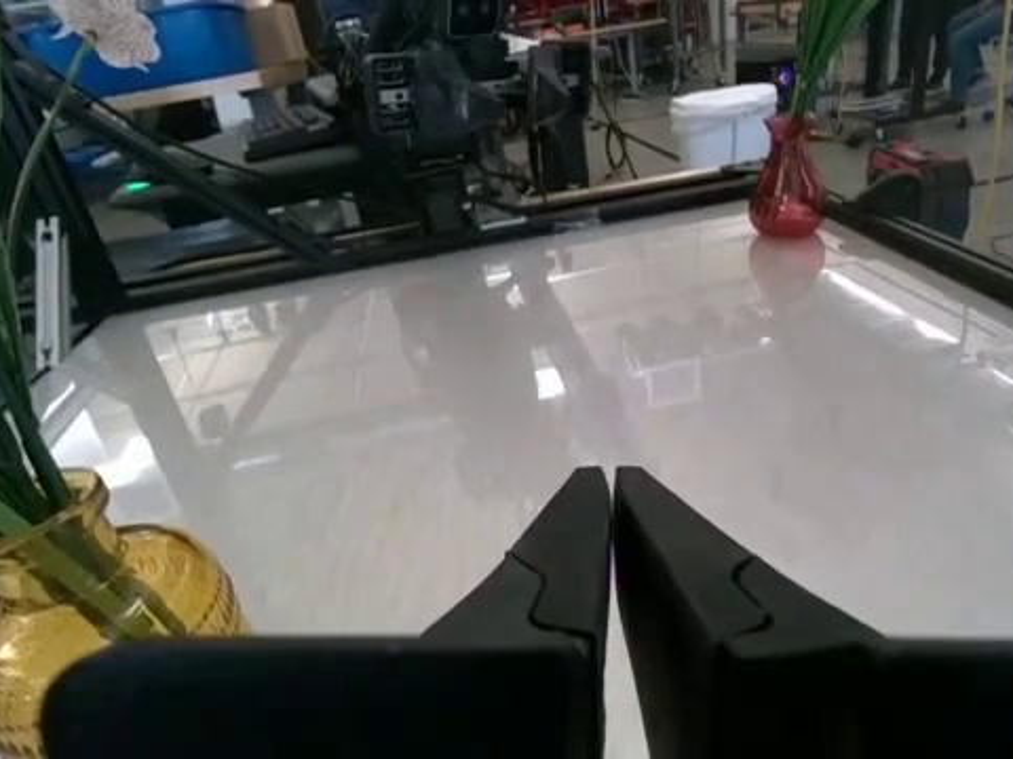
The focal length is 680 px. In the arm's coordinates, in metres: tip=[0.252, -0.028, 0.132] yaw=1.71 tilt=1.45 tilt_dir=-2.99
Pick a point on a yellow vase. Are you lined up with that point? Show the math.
Yellow vase: at (64, 612)
Going straight down, the gripper lands: below the picture
Gap right in the picture ≈ -0.134 m
Gap up in the picture ≈ 0.029 m
Picture right, in the arm's axes = (cos(yaw), sin(yaw)) = (cos(1.71), sin(1.71)) = (-0.139, 0.990)
Picture up, in the arm's axes = (-sin(yaw), cos(yaw)) = (-0.990, -0.139)
Move = gap right × picture right + gap up × picture up = -0.134 × (-0.139, 0.990) + 0.029 × (-0.990, -0.139) = (-0.010, -0.137) m
Target = tip + move = (0.252, -0.028) + (-0.010, -0.137) = (0.242, -0.165) m
Distance to move = √((-0.010)² + (-0.137)²) = 0.137 m
Lined up (within 0.02 m)? 0.137 ≥ 0.02, so no
